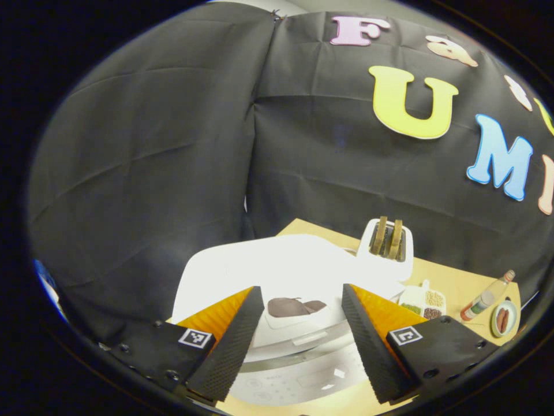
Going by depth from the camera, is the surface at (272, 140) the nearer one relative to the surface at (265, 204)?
yes

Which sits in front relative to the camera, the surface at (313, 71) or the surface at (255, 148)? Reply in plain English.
For the surface at (313, 71) versus the surface at (255, 148), closer to the camera is the surface at (313, 71).

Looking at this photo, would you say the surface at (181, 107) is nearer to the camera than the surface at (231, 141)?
yes

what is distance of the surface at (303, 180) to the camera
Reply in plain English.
The z-distance from the camera to the surface at (303, 180) is 79.8 centimeters.

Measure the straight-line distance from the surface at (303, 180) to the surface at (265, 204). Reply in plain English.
From the surface at (303, 180) to the surface at (265, 204) it is 28.1 centimeters.

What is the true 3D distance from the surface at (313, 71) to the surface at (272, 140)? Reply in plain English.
The direct distance between the surface at (313, 71) and the surface at (272, 140) works out to 41.5 centimeters.

